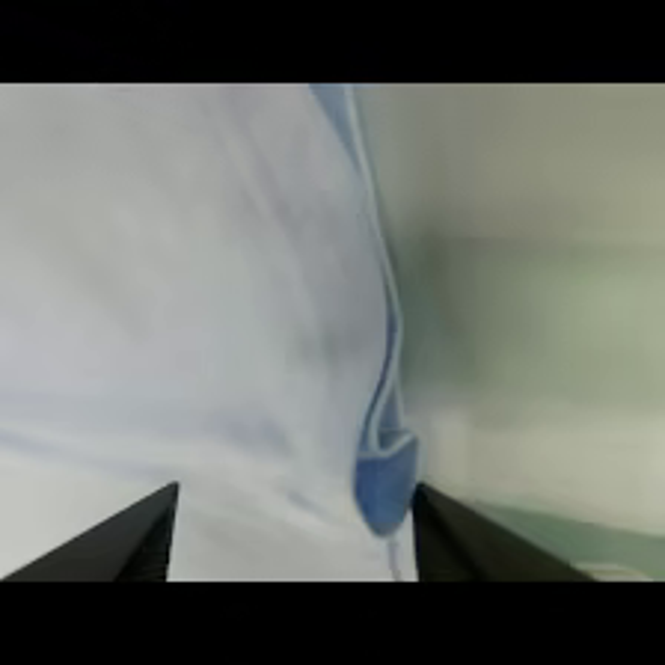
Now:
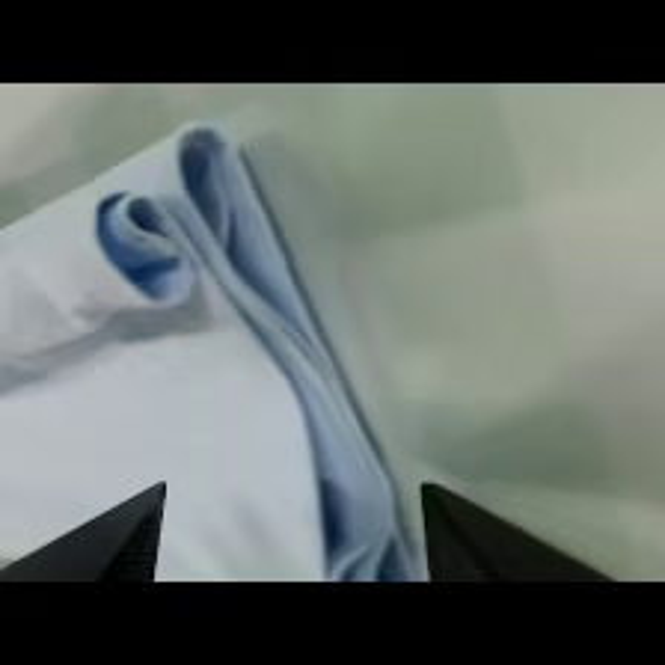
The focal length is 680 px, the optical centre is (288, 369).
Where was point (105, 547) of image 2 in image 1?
on the gripper
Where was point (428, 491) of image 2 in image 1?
on the gripper
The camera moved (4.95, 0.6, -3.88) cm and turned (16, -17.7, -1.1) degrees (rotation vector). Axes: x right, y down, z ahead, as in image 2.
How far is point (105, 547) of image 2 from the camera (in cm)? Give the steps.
In image 1: it moves with the camera, so can't triangulate
Depth ≈ 14.8 cm
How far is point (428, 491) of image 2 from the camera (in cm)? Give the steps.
In image 1: it moves with the camera, so can't triangulate
Depth ≈ 18.9 cm
